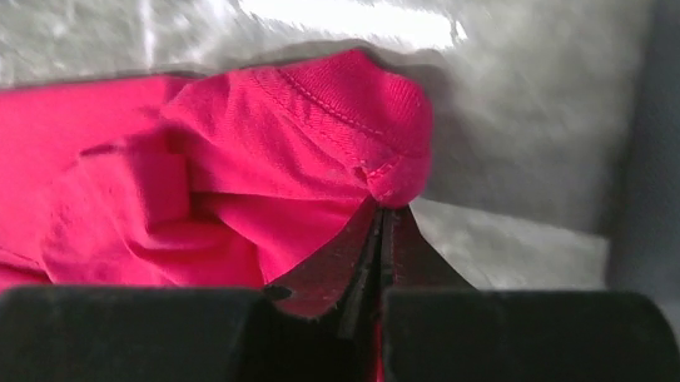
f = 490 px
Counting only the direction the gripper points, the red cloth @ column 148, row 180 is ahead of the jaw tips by 0.012m.
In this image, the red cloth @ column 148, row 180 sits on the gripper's left.
